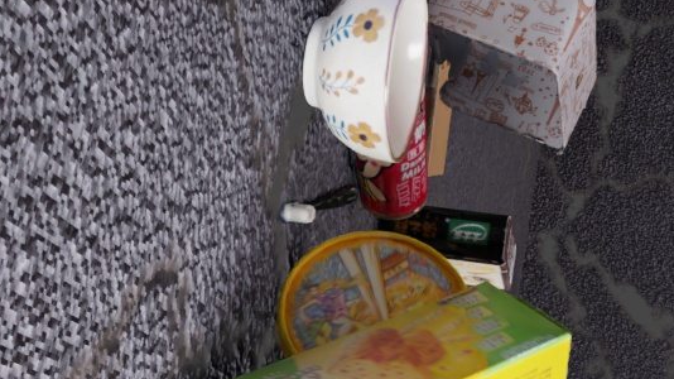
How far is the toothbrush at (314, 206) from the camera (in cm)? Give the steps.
Edges: (280, 218), (359, 193)
Physical size across the view ≈ 5.5 cm
Size in the image = √((359 - 280)² + (218 - 193)²) = 83 px
Focal length ≈ 1160 px
Distance = focal length × physical size / size in the image = 1160 × 5.5 / 83 = 76.9 cm
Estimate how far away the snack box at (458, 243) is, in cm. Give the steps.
Edges: (376, 227), (514, 244)
Physical size across the view ≈ 12.0 cm
Size in the image = √((514 - 376)² + (244 - 227)²) = 139 px
Distance = focal length × physical size / size in the image = 1160 × 12.0 / 139 = 100.1 cm
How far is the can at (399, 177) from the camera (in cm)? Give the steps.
Edges: (424, 90), (379, 218)
Physical size across the view ≈ 9.9 cm
Size in the image = √((424 - 379)² + (218 - 90)²) = 136 px
Distance = focal length × physical size / size in the image = 1160 × 9.9 / 136 = 84.4 cm
